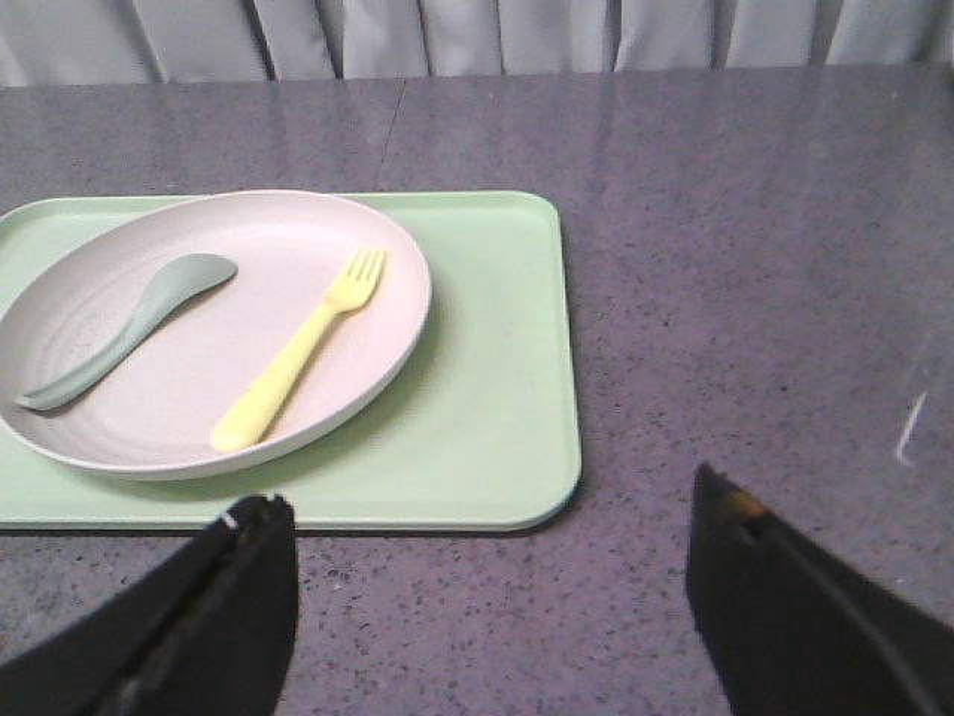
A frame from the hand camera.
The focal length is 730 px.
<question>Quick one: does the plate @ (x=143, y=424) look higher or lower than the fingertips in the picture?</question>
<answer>Higher</answer>
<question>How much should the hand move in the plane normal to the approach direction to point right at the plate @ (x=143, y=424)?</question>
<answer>16.7 cm to the left; 9.6 cm down</answer>
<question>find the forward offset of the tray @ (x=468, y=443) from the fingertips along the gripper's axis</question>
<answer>21.0 cm</answer>
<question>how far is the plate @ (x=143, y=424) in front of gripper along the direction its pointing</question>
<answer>22.8 cm</answer>
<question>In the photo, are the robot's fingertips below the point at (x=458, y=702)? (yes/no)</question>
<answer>No</answer>
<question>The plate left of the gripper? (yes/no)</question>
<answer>Yes</answer>
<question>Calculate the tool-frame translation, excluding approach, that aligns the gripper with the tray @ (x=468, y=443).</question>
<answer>0.6 cm to the left; 9.7 cm down</answer>
